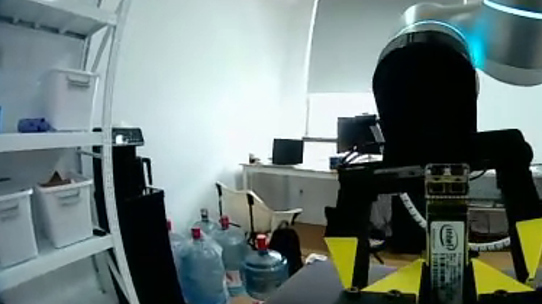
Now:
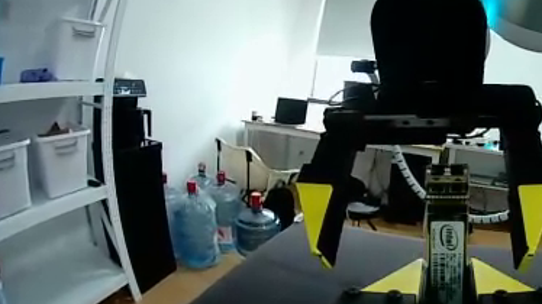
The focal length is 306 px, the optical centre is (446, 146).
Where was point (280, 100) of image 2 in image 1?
[276, 141]
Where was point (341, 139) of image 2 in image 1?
[356, 193]
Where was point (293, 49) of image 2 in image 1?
[284, 90]
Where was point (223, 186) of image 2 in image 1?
[228, 230]
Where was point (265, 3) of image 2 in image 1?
[254, 45]
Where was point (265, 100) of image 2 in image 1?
[261, 142]
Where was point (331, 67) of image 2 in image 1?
[323, 104]
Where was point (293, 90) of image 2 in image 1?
[287, 130]
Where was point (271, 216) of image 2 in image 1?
[278, 257]
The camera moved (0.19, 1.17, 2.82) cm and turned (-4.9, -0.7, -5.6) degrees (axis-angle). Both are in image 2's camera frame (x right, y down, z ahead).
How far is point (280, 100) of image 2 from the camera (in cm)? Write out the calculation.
In image 1: (276, 141)
Lens distortion: too large to triangulate
Depth by eye ≈ 235.3 cm
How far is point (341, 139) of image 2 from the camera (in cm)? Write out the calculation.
In image 1: (356, 193)
Lens distortion: small
Corrected for the turn = (356, 193) rotated by (4.9, 0.7, 5.6) degrees = (358, 158)
Parallax in y = 158 - 139 = 19 px
Pixels from centre = 158 - 146 = 12 px
Depth = (focal length * move down - pixels from centre * move ahead) / parallax = (306 * 1.17 - 12 * 2.82) / 19 = (358.02 - 33.84) / 19 = 324.18 / 19 = 17.1 cm
